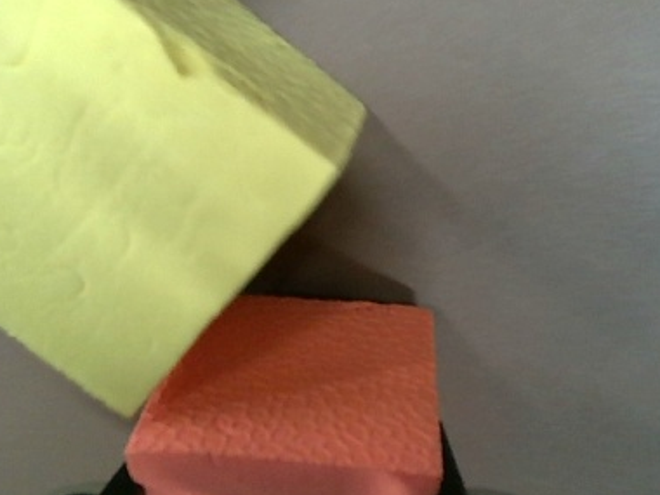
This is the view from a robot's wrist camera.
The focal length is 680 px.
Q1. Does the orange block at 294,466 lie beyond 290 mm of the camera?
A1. nope

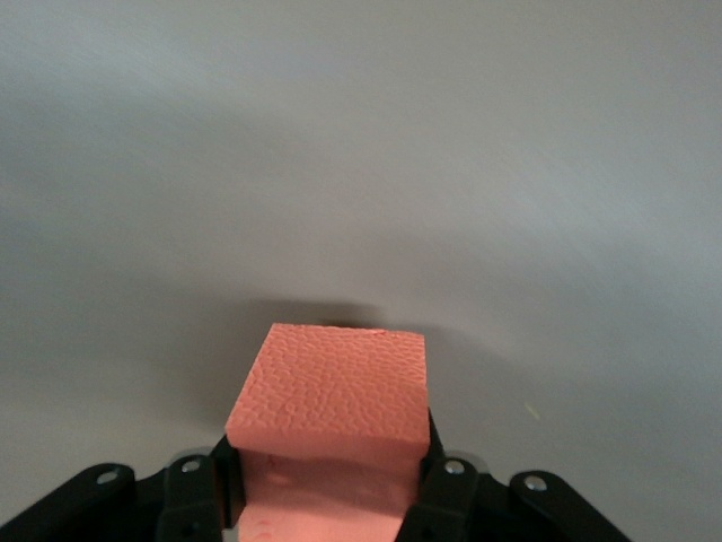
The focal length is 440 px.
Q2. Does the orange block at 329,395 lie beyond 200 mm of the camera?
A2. nope

